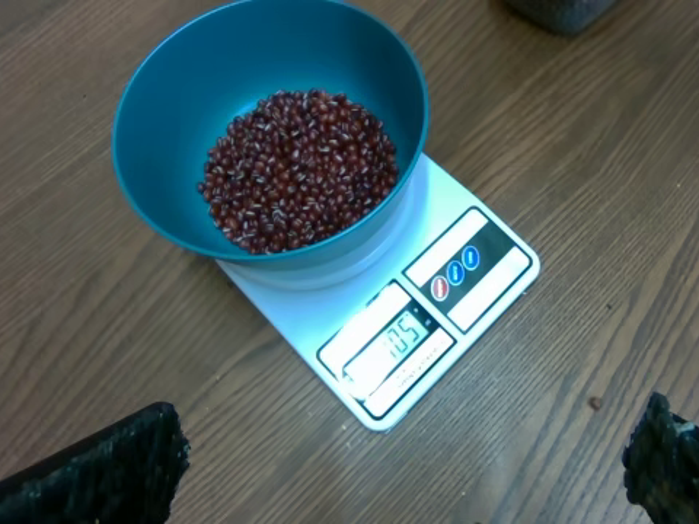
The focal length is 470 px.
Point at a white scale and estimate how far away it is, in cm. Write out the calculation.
Location: (382, 313)
Endpoints: (298, 353), (462, 188)
Size in pixels = sqrt((462 - 298)**2 + (353 - 188)**2) = 233 px
Physical size ~ 15.0 cm
Distance = focal length * physical size / size in pixels = 470 * 15.0 / 233 = 30.3 cm
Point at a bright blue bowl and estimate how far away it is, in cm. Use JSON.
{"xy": [262, 45], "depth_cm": 29.6}
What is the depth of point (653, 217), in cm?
33.2
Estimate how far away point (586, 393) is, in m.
0.291
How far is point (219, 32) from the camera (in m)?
0.280
